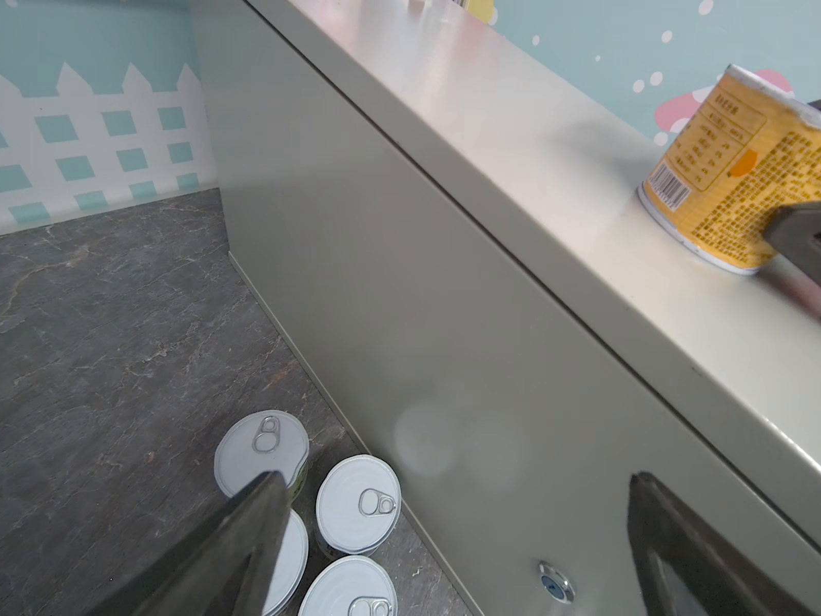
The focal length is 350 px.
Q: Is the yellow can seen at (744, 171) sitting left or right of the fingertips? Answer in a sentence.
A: The yellow can seen at (744, 171) is positioned to the gripper's right.
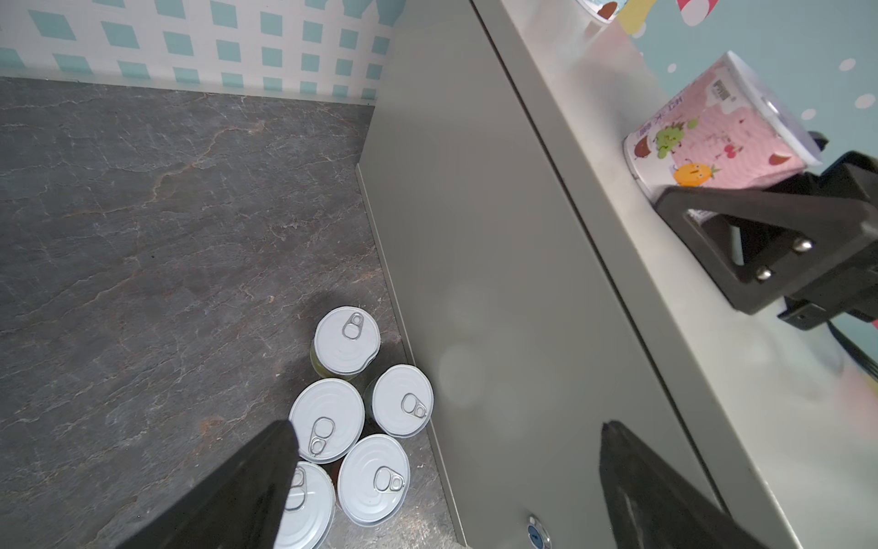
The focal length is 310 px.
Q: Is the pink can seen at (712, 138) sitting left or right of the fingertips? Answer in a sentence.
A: The pink can seen at (712, 138) is positioned to the gripper's right.
